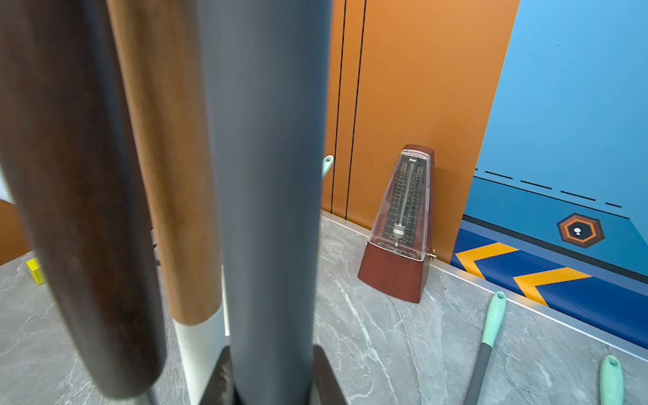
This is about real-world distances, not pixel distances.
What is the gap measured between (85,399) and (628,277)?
0.69 m

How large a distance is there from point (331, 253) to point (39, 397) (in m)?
0.43

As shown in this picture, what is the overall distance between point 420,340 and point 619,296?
0.905 feet

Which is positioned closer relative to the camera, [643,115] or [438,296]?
[643,115]

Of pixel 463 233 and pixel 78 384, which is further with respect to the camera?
pixel 463 233

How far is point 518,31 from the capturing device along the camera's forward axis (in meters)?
0.45

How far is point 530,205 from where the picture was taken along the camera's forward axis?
0.53 m

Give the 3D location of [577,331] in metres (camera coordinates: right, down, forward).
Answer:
(0.330, 0.157, 0.515)

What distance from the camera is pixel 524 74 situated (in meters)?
0.46

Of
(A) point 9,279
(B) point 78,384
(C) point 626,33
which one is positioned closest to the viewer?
(B) point 78,384

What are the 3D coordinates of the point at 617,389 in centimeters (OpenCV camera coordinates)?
(31.9, 19.1, 44.3)

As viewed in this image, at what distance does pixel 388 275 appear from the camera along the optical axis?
1.707 feet

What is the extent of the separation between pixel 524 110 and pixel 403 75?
168mm

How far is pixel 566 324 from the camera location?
0.53 metres

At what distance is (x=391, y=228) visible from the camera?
506 mm

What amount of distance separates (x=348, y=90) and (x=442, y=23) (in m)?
0.17

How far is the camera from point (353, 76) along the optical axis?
0.58m

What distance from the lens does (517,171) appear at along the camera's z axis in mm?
520

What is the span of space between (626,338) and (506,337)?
175 millimetres

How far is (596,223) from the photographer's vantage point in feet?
1.64

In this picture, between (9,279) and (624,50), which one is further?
(9,279)

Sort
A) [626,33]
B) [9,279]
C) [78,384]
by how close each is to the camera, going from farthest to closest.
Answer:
[9,279], [626,33], [78,384]

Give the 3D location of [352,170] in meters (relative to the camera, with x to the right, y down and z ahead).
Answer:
(0.049, -0.062, 0.661)
